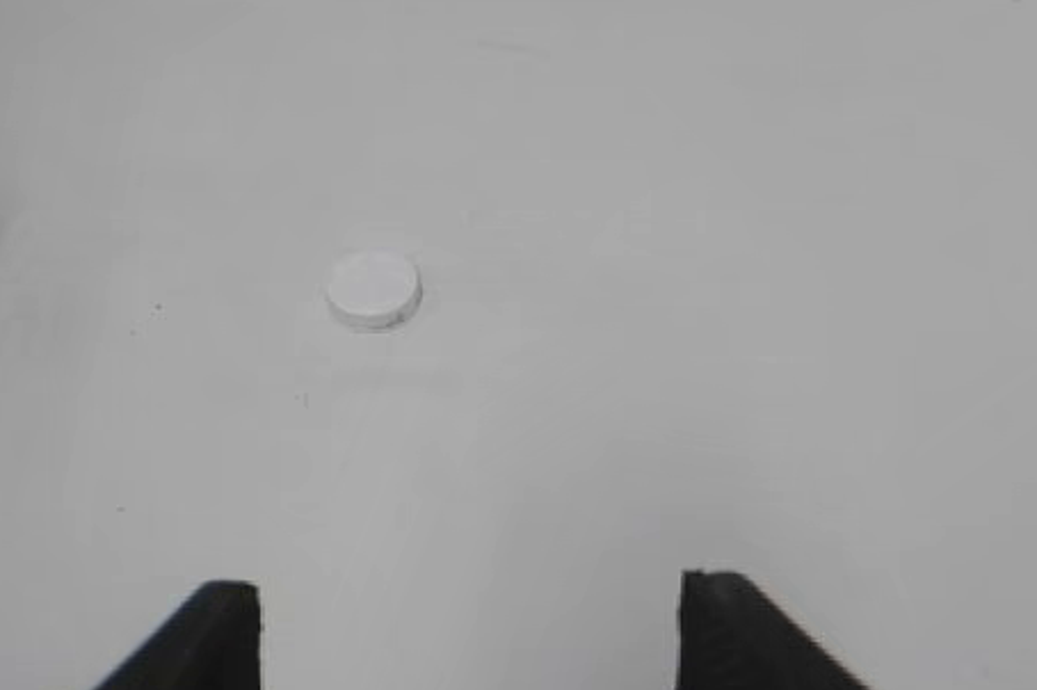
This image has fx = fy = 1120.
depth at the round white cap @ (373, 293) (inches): 19
